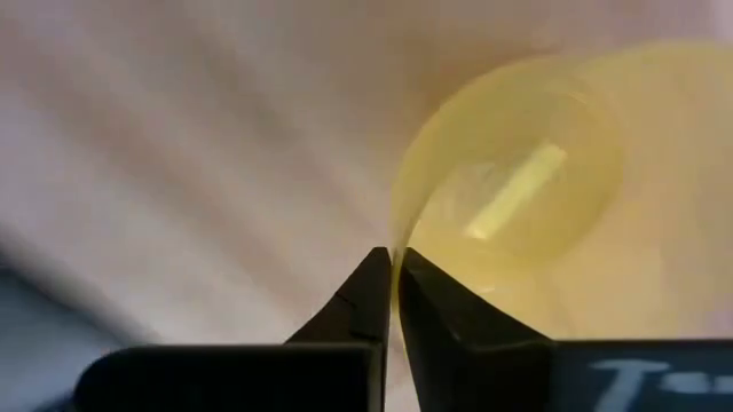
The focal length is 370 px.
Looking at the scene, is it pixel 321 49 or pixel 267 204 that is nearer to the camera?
pixel 321 49

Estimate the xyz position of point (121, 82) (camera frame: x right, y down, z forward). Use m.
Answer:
(-0.092, -0.046, 0.140)

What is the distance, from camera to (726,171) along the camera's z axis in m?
0.16

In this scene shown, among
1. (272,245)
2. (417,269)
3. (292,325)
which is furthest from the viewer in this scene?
(292,325)

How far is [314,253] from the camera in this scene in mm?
182

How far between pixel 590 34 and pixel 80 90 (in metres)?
0.19

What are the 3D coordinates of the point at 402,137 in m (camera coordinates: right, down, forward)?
(0.015, -0.027, 0.151)

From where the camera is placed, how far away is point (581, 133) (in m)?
0.15

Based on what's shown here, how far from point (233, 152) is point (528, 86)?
0.392ft

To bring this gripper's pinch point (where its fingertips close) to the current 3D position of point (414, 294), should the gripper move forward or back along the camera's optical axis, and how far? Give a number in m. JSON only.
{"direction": "back", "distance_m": 0.025}

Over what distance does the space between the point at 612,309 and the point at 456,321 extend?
174 mm

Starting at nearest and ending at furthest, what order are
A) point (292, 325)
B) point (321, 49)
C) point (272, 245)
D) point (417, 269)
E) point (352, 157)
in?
point (417, 269) < point (321, 49) < point (352, 157) < point (272, 245) < point (292, 325)

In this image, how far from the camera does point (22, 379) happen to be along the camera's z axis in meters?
0.23

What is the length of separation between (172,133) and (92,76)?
33 mm

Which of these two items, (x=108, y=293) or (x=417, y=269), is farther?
(x=108, y=293)

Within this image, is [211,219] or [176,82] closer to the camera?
[176,82]

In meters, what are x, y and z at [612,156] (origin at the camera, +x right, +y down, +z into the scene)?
(0.105, -0.021, 0.156)

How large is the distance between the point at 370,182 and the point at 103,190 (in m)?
0.12

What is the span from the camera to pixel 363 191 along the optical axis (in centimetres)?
16.4

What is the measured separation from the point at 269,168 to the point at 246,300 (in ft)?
0.26

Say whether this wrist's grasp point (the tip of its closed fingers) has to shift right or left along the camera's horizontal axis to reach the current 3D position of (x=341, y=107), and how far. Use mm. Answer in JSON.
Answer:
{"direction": "left", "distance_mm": 19}

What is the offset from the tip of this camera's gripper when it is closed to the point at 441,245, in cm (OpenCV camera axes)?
(2.5, 0.0, 6.4)

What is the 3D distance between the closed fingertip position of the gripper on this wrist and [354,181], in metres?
0.06

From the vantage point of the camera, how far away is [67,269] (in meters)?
0.18

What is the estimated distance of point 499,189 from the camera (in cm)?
16.0

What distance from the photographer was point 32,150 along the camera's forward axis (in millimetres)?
153

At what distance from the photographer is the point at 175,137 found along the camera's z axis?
0.497 ft
